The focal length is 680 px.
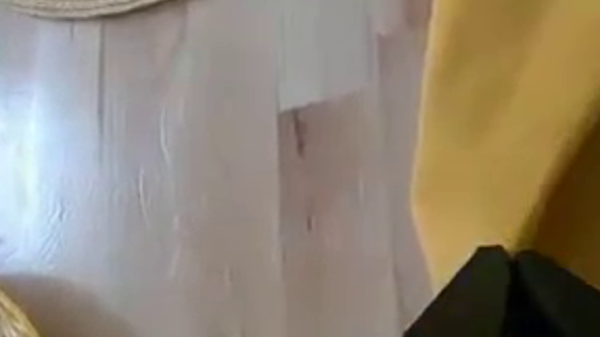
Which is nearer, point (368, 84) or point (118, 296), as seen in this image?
point (368, 84)

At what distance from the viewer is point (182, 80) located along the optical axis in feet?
1.01

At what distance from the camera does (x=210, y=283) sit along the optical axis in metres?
0.28

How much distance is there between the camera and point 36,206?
1.088 ft

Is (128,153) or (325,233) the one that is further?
(128,153)

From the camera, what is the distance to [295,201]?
0.26 meters

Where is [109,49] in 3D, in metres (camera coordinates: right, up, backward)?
(-0.084, 0.055, -0.333)

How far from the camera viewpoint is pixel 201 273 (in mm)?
278

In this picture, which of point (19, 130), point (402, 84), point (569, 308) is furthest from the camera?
point (19, 130)

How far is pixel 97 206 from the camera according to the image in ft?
1.03

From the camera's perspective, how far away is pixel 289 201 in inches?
10.44

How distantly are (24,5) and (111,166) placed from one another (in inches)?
4.43

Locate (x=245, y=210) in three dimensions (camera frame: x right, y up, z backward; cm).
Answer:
(-2.0, -1.6, -27.4)

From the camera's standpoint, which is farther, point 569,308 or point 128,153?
point 128,153

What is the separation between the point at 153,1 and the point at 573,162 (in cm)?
20.6

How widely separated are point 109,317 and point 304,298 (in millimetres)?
89

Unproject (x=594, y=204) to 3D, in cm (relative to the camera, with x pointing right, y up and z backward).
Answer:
(9.4, -1.1, -20.3)

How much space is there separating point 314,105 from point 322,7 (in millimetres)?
42

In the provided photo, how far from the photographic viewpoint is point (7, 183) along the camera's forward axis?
0.34m

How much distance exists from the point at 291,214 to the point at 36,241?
0.13 metres

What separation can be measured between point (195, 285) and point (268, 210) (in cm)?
4.2

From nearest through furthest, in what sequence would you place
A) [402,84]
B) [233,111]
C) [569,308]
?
[569,308], [402,84], [233,111]

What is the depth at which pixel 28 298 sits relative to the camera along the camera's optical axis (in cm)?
32.1
